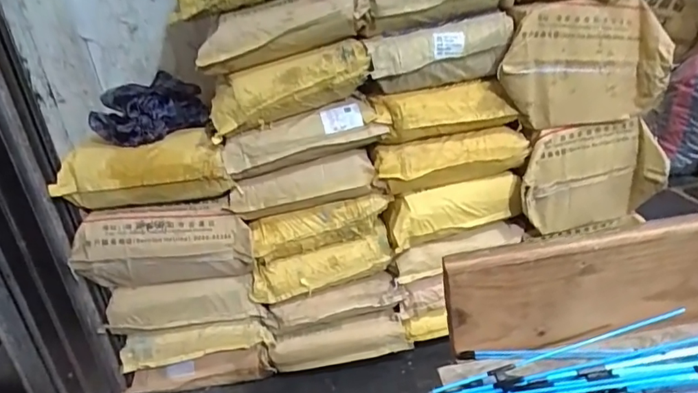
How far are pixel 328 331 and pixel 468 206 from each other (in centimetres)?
54.8

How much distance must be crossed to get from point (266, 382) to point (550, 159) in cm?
102.8

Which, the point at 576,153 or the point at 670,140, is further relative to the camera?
the point at 670,140

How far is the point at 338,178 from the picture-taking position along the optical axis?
138.5cm

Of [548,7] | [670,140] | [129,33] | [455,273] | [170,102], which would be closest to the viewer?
[455,273]

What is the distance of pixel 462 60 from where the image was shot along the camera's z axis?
48.95 inches

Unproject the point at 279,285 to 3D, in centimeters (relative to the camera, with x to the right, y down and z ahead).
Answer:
(-19.5, 25.1, 140.5)

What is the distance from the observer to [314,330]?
1.482 m

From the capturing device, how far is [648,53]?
124.2cm

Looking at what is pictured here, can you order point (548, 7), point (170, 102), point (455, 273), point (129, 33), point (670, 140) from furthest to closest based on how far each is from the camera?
point (670, 140) > point (129, 33) > point (170, 102) > point (548, 7) > point (455, 273)

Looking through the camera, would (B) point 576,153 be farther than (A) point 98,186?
Yes

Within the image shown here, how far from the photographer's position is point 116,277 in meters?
1.316

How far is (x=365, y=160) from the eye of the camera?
1.372 m

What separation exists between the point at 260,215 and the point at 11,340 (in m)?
0.752

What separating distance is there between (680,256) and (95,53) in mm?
1631

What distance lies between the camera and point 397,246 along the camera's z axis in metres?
1.404

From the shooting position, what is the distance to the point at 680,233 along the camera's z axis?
15.69 inches

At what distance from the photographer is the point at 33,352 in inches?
53.18

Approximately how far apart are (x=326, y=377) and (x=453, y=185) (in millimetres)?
666

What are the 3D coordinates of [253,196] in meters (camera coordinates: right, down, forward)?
(-0.258, 0.001, 1.350)

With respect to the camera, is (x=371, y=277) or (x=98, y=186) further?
(x=371, y=277)

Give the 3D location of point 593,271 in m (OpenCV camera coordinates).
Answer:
(0.198, 0.061, 0.404)

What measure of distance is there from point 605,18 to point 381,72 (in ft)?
1.872
